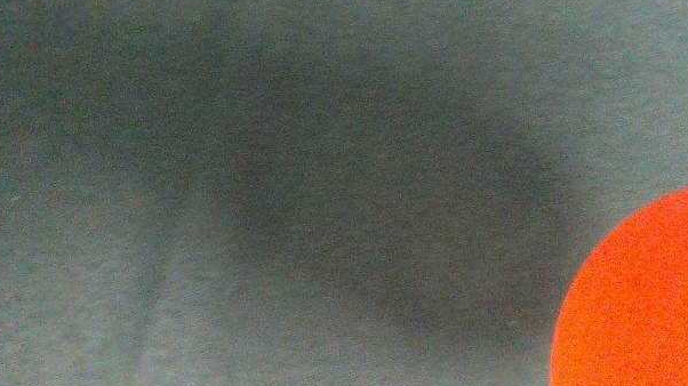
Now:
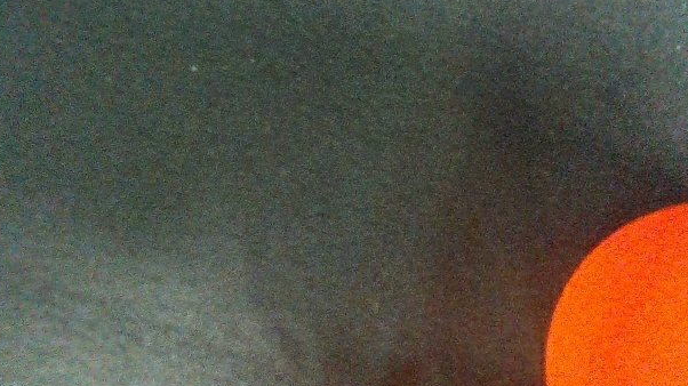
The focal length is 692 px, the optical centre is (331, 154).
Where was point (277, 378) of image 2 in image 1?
out of view
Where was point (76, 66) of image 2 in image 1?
out of view
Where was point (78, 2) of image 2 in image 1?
out of view
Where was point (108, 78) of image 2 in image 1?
out of view
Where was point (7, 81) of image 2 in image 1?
out of view
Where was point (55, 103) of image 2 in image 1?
out of view
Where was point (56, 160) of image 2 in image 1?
out of view
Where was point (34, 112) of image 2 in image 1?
out of view
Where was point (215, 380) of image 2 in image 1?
out of view
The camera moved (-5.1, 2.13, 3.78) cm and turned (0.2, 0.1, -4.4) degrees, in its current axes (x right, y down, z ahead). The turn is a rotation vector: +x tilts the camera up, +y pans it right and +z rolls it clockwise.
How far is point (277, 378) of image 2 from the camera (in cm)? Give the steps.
Match in image 1: out of view, so can't triangulate
Depth ≈ 13.2 cm
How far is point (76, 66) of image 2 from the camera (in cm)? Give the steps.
Match in image 1: out of view, so can't triangulate
Depth ≈ 13.3 cm
